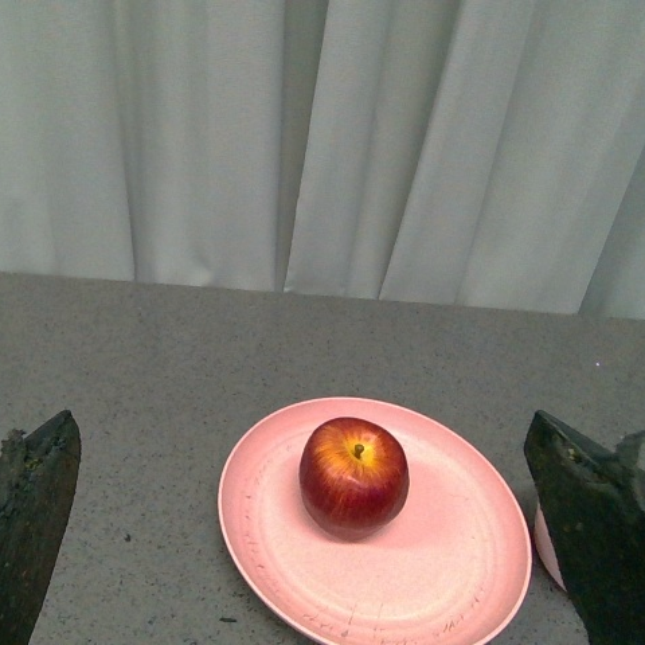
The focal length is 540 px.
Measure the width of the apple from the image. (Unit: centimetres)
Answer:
7.6
